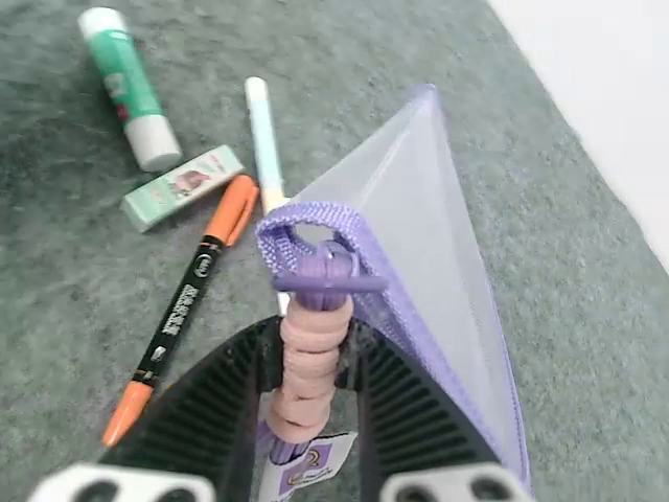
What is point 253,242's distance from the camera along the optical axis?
9.99 inches

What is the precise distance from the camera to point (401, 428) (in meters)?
0.09

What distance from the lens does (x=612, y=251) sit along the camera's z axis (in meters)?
0.42

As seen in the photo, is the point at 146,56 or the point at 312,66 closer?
the point at 146,56

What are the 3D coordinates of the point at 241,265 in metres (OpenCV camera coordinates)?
(-0.054, 0.007, 0.247)

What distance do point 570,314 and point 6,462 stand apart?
0.36m

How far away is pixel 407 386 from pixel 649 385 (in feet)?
1.25

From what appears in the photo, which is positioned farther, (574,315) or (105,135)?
(574,315)

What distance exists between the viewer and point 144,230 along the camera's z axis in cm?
22.3

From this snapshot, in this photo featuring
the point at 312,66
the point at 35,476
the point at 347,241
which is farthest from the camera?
the point at 312,66

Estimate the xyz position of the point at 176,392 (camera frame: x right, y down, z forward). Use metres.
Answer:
(-0.034, 0.028, 0.094)

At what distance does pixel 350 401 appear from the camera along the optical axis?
0.830 ft

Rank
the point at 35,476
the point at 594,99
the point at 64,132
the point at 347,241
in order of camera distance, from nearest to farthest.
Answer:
the point at 347,241, the point at 35,476, the point at 64,132, the point at 594,99

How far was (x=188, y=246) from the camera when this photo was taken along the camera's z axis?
0.24 metres

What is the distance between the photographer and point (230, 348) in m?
0.11

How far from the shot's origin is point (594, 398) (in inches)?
13.86

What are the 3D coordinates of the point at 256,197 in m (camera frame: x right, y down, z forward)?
(-0.048, -0.030, 0.255)

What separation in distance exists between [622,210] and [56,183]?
45.8 cm

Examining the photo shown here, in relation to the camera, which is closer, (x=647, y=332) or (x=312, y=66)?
(x=312, y=66)

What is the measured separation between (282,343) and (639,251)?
43.3 cm

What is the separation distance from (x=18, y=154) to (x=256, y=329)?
0.545 feet

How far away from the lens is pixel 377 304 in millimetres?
127
